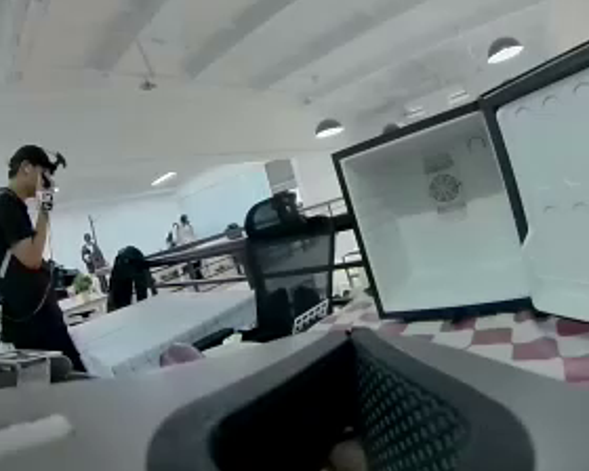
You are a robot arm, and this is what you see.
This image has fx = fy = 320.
In this picture, how far from the camera is the mini fridge seen at (x=428, y=217)?
It's 92 cm away.
Out of point (x=432, y=47) and point (x=306, y=118), which one is the farther away?
Point (x=306, y=118) is further.
Depth reading at point (x=99, y=160)?
Maybe 435 cm.
Taking depth into account, what's the distance between point (x=93, y=162) and the mini fridge seen at (x=428, y=217)?
Looks like 485 cm.
Camera distance of point (x=97, y=129)?
About 422 cm from the camera.
Need depth of point (x=93, y=162) from the camera.
430 cm or so.
Is distance camera to point (x=266, y=129) smaller than 200 cm? (Y/N)
N
